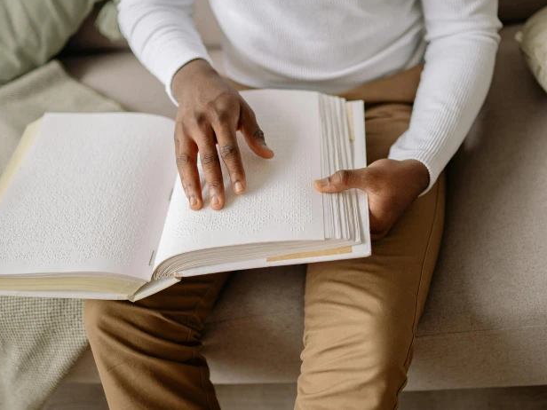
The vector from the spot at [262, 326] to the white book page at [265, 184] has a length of 24 centimeters.
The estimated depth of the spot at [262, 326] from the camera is 104 centimeters.
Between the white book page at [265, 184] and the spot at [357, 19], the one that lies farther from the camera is the spot at [357, 19].
